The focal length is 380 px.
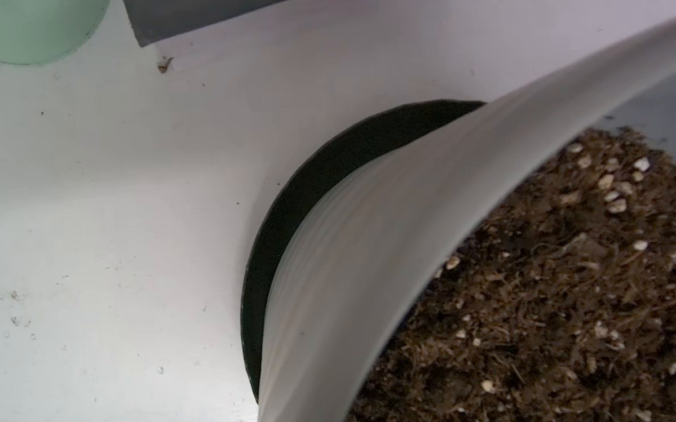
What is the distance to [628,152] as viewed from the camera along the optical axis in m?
0.155

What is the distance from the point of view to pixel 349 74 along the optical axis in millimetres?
234

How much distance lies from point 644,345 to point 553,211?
0.057 metres

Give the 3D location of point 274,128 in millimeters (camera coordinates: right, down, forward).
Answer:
(-39, -45, 226)

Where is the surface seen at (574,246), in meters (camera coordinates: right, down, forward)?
(0.086, 0.013, 0.157)

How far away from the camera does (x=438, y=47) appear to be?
0.800 feet

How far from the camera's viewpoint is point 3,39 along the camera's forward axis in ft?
0.556

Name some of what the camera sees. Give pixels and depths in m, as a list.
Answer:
- soil (559, 352): 0.156 m

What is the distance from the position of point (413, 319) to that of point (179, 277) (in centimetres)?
14.2

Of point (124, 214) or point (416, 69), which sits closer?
point (124, 214)

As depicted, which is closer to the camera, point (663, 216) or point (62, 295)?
point (663, 216)

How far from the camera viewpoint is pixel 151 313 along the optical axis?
0.213m

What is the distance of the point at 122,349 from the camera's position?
0.687ft

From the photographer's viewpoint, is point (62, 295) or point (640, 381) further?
point (62, 295)

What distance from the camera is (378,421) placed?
0.142m

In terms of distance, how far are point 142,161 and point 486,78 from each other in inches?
8.23

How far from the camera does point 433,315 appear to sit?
0.492ft

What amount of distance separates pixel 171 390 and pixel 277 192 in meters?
0.134
